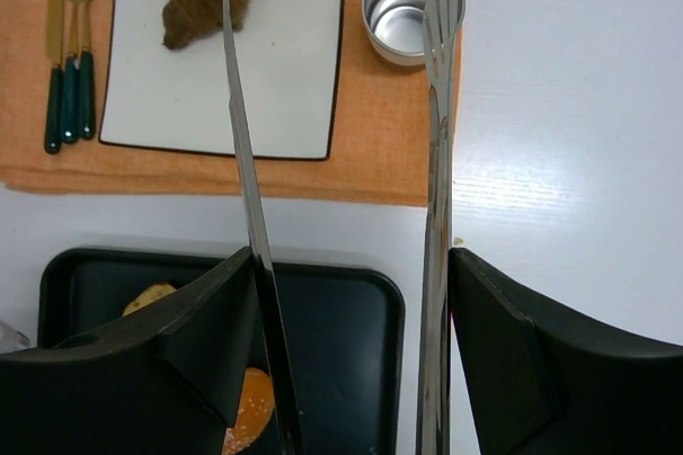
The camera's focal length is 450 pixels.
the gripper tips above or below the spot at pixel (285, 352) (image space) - above
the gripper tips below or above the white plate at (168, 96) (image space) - below
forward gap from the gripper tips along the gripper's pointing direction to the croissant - 0.283 meters
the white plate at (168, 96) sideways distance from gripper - left 0.173 meters
